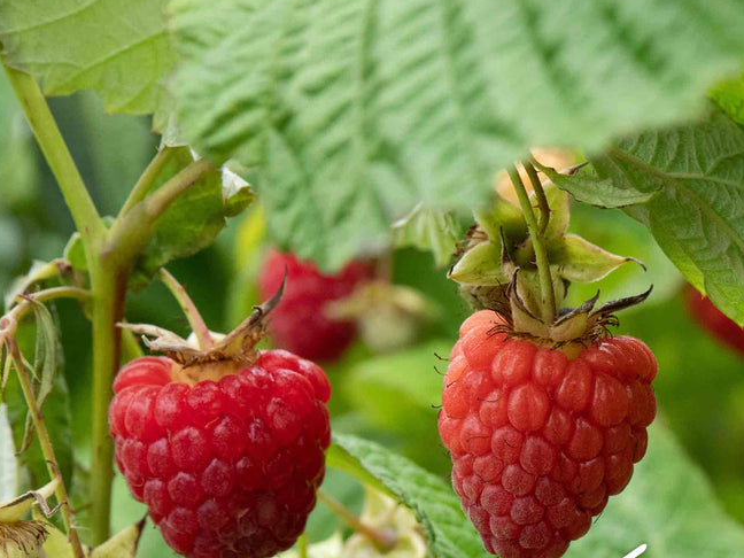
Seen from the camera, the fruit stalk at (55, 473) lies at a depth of 7in.
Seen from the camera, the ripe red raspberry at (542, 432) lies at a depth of 6in.
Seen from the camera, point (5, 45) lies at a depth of 7in.
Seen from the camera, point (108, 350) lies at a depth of 7in.
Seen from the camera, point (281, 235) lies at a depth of 5in.
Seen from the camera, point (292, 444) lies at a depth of 7in.
